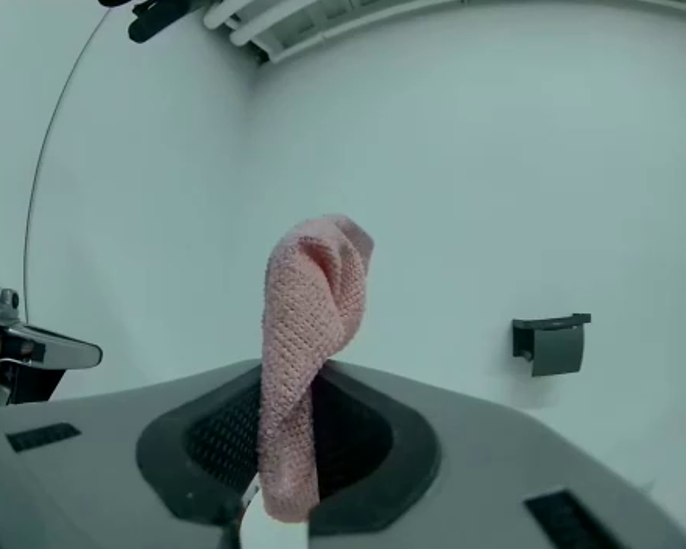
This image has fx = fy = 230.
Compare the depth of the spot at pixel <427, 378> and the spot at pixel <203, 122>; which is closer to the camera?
The spot at pixel <427, 378>

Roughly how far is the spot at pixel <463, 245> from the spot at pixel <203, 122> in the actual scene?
Around 115.7 centimeters

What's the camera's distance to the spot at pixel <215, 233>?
Around 91.7 centimeters

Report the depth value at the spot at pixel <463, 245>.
Around 65.7 centimeters

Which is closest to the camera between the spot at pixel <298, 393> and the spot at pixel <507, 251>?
The spot at pixel <298, 393>

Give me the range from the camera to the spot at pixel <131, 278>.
Around 57.6 centimeters

